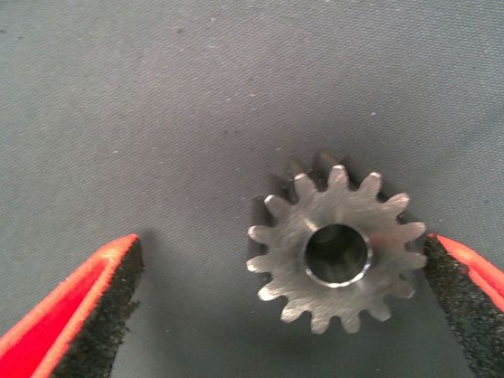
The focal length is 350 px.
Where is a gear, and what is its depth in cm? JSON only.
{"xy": [337, 256], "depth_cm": 9.0}
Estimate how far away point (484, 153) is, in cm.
9.8
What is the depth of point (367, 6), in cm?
9.2
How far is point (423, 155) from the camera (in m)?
0.10
